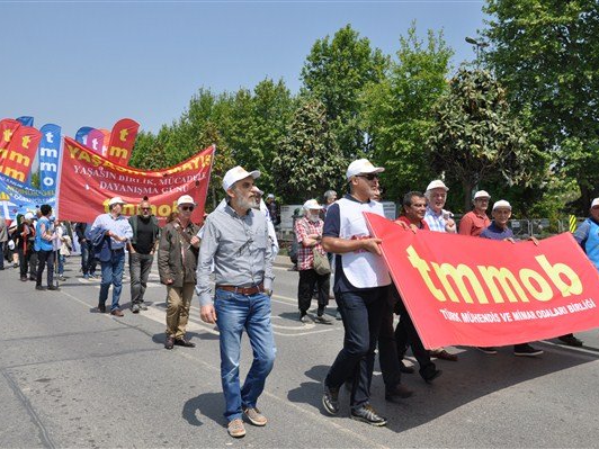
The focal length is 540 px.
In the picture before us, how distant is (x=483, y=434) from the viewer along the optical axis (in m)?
4.11

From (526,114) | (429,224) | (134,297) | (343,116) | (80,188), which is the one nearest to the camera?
(429,224)

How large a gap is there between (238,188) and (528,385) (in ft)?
11.4

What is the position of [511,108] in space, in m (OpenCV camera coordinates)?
(9.34, -5.10, 23.69)

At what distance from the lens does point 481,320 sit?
5112mm

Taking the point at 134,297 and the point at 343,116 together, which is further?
the point at 343,116

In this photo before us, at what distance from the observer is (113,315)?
31.3 ft

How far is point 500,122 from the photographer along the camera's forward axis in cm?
1889

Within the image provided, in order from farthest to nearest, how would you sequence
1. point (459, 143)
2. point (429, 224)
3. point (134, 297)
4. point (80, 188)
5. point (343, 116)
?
point (343, 116) > point (459, 143) > point (80, 188) > point (134, 297) > point (429, 224)

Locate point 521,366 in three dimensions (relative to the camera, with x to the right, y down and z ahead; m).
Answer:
(2.47, 1.57, 5.97)

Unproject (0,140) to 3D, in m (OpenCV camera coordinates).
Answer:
(-10.85, -3.06, 19.38)

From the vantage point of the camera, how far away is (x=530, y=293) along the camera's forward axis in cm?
585

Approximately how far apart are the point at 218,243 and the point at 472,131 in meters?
16.1

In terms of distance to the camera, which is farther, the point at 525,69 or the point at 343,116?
the point at 343,116

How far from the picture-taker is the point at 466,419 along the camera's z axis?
444cm

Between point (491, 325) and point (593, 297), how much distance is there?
204 centimetres

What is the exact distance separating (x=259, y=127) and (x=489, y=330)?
40.4m

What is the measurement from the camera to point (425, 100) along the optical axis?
28.9 meters

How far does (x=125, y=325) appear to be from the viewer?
859 centimetres

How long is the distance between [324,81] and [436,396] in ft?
125

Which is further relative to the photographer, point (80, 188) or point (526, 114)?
point (526, 114)

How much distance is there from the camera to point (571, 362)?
614 centimetres

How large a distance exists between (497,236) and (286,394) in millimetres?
3139
